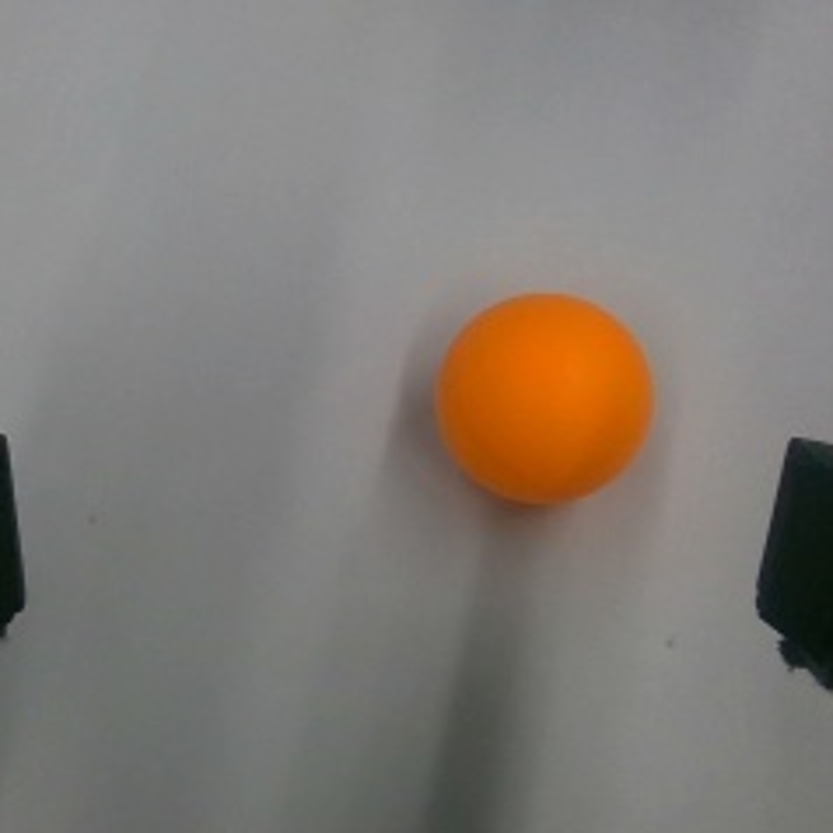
Question: Measure the width of the ball from the image.
Answer: 3.8 cm, roughly.

Question: So how far away from us is the ball in this picture?
Answer: Somewhere near 13.1 cm.

